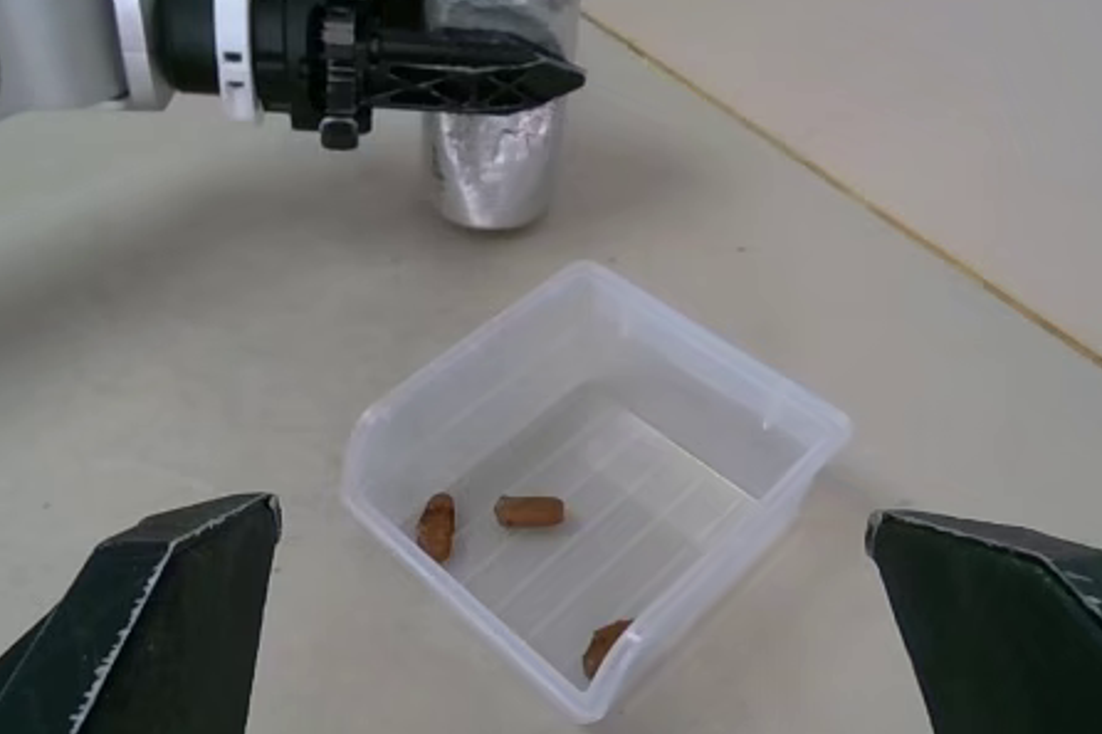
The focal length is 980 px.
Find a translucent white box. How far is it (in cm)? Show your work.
Pixel: (782, 438)
Edge pixels: (451, 604), (708, 330)
Span in the image = √((708 - 451)² + (604 - 330)²) = 376 px
Real span ≈ 11.2 cm
Distance from the camera = focal length × real span / span in the image = 980 × 11.2 / 376 = 29.2 cm
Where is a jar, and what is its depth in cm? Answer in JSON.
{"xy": [500, 161], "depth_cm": 35.1}
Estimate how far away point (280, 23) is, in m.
0.304
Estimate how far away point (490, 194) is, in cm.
36.0
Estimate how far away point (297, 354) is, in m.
0.338
